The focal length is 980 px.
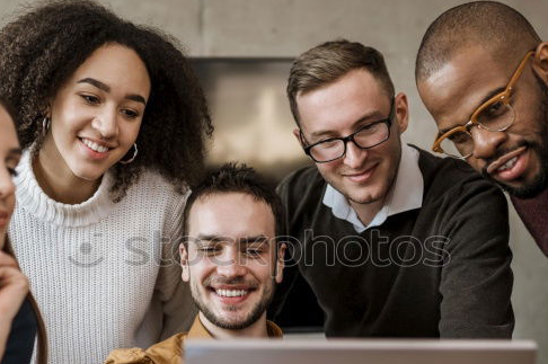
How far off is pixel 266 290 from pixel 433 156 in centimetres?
61

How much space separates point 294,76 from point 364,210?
1.15ft

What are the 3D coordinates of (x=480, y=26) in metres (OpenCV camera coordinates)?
(0.38, -0.28, 1.82)

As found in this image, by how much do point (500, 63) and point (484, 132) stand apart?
0.41ft

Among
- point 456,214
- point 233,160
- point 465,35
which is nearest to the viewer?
point 465,35

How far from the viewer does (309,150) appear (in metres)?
2.22

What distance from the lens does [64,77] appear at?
2310mm

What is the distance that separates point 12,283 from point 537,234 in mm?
1096

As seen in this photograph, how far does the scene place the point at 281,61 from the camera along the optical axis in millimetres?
3826

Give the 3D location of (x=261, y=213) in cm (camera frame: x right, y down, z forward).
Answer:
(-3, 7, 213)

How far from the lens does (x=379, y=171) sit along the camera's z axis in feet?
7.26

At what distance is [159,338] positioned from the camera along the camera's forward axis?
7.95ft

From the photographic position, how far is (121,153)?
228 cm

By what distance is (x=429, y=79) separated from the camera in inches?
72.3

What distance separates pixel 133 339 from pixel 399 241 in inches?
26.6

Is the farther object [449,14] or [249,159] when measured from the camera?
[249,159]

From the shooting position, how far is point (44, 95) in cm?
234

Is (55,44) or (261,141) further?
(261,141)

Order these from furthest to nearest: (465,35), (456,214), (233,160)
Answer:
(233,160)
(456,214)
(465,35)

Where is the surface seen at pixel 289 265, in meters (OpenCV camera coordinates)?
(0.04, 0.20, 2.31)

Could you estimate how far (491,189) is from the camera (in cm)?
220

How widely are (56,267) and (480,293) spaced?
964mm

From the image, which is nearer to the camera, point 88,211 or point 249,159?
point 88,211
